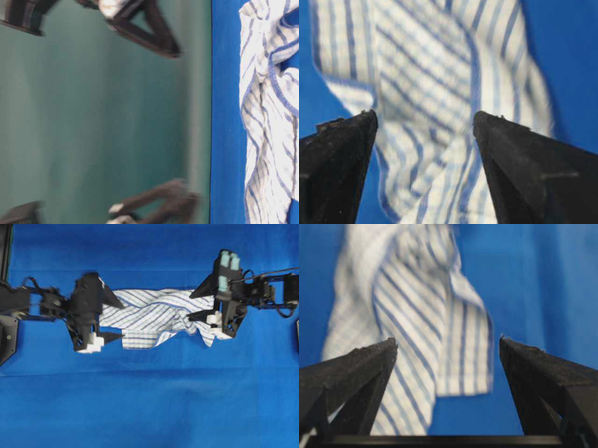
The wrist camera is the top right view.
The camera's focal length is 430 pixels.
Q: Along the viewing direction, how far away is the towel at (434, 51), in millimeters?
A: 319
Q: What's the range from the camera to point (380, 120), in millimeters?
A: 309
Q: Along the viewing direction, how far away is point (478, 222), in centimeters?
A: 29
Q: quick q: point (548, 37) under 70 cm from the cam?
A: Yes
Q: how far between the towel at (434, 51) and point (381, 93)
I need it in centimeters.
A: 5
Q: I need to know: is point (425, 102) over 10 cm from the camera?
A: Yes
